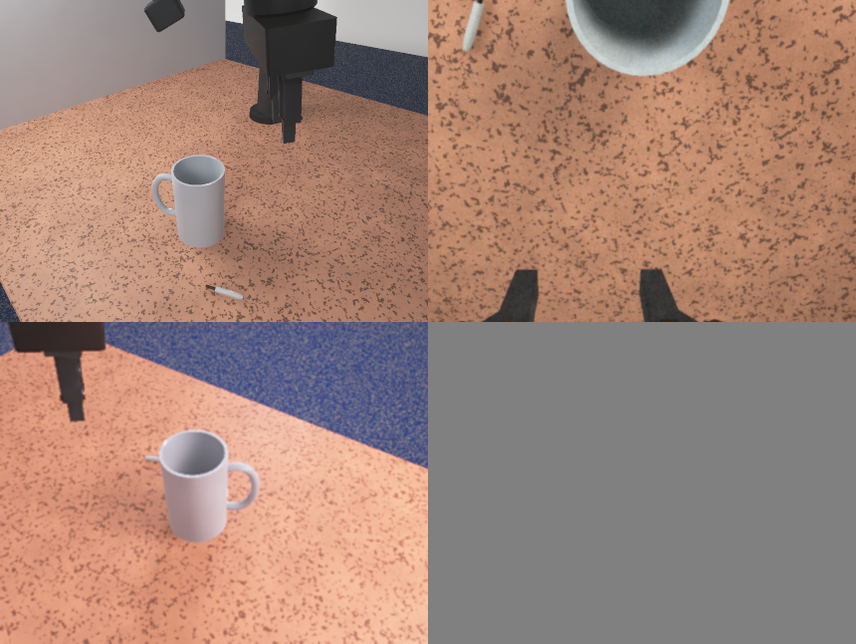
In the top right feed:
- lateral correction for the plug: Left 8.1 cm
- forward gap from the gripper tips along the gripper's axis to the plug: 16.7 cm
